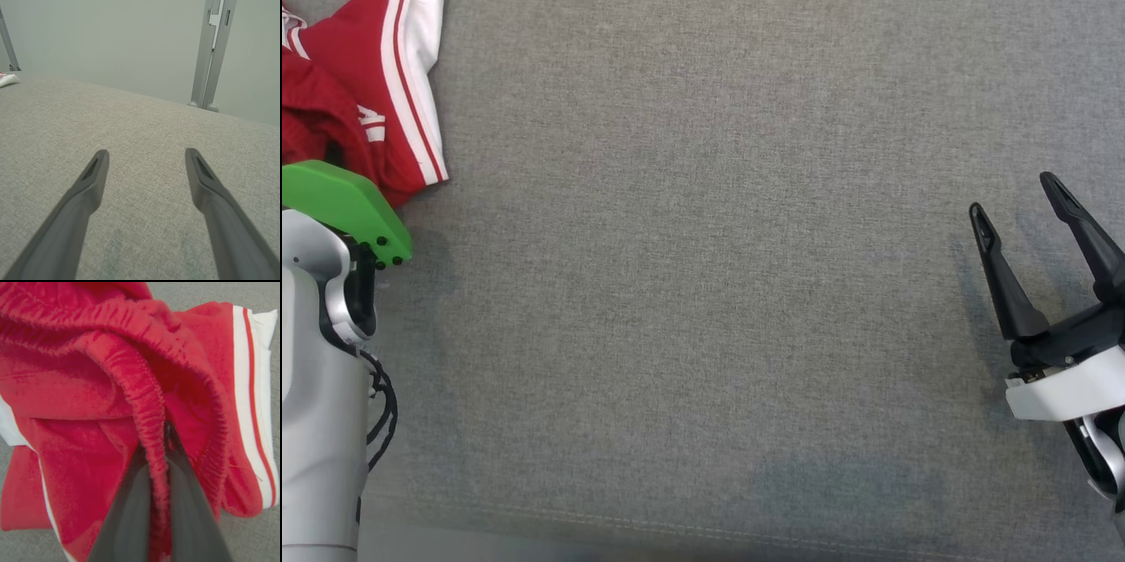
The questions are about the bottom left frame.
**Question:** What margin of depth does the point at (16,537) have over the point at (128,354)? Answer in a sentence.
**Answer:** The difference in camera distance, the point at (16,537) minus the point at (128,354), is 61 mm.

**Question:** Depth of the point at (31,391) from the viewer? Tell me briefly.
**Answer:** The scene depth at the point at (31,391) is 115 mm.

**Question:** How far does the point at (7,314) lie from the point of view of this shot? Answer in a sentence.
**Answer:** The distance between the lens and the point at (7,314) is 72 mm.

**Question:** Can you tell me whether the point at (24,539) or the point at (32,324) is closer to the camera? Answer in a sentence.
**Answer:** Weighing the point at (24,539) against the point at (32,324) for camera distance, the nearer is the point at (32,324).

